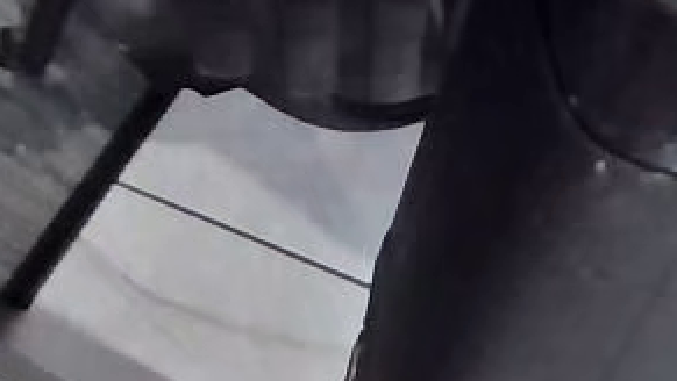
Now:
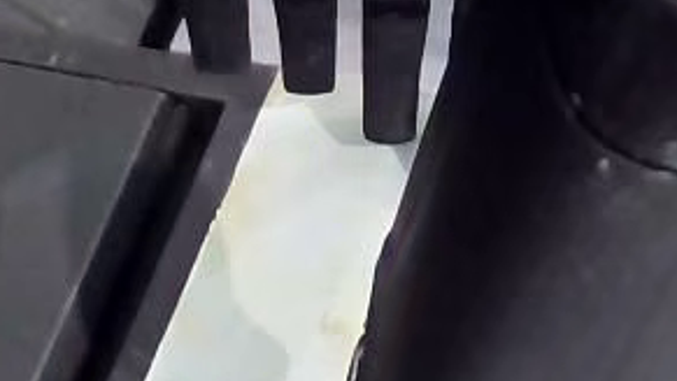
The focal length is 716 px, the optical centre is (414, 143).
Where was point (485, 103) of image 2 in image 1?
on the gripper
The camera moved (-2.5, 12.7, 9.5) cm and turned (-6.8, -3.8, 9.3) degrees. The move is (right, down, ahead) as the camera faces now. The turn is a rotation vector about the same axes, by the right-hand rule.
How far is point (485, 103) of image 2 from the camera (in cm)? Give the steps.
In image 1: it moves with the camera, so can't triangulate
Depth by eye: about 5.8 cm
